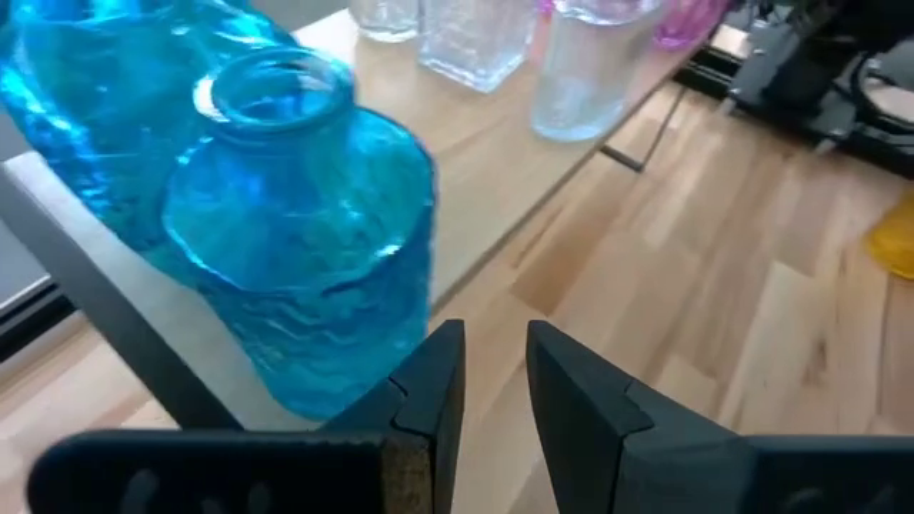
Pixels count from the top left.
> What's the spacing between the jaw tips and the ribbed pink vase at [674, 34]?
Estimated at 28.4 centimeters.
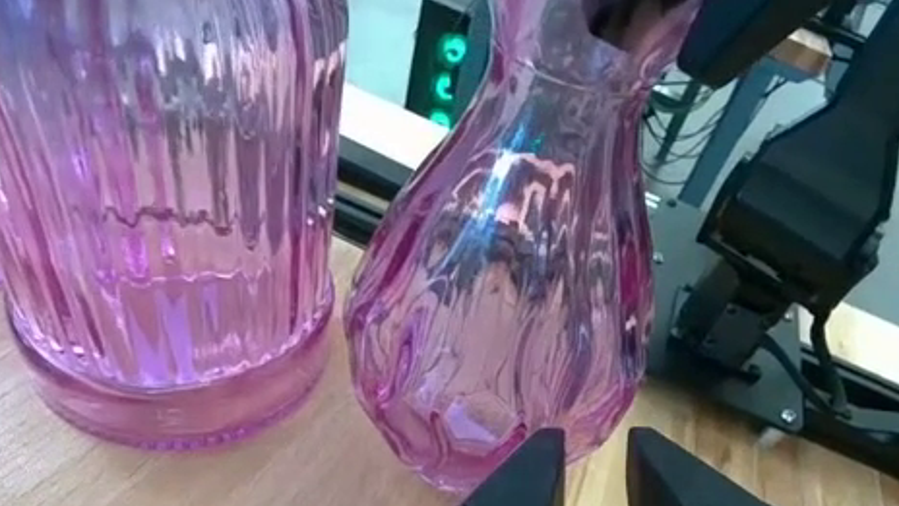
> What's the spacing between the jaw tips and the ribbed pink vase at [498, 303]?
Estimated at 3.3 centimeters.
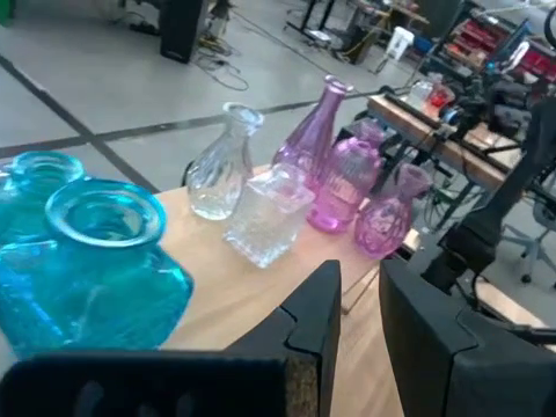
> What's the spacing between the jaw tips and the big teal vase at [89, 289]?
Estimated at 12.1 centimeters.
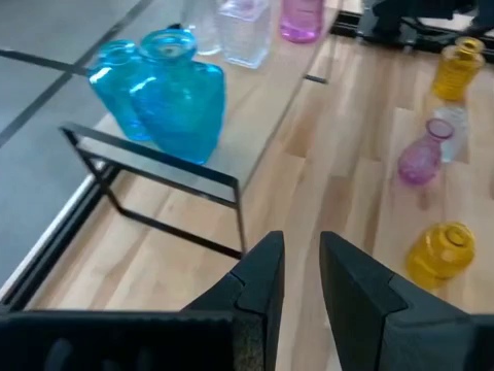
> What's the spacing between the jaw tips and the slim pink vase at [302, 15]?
Estimated at 43.4 centimeters.
